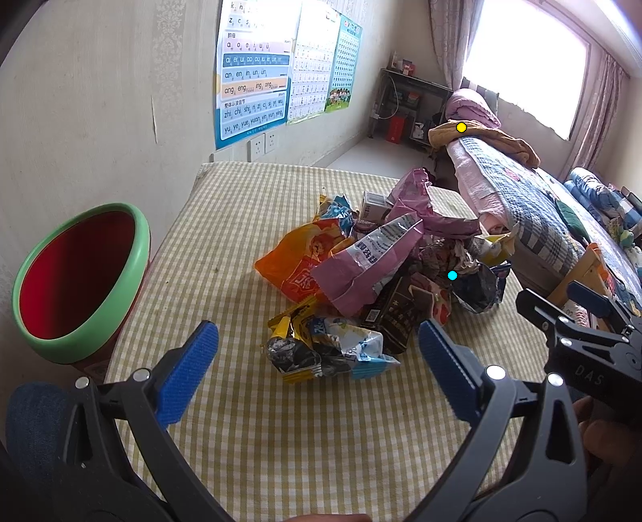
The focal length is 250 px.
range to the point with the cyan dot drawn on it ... 244 millimetres
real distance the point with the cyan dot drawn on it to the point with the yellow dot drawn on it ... 1405 millimetres
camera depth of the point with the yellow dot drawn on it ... 1177 millimetres
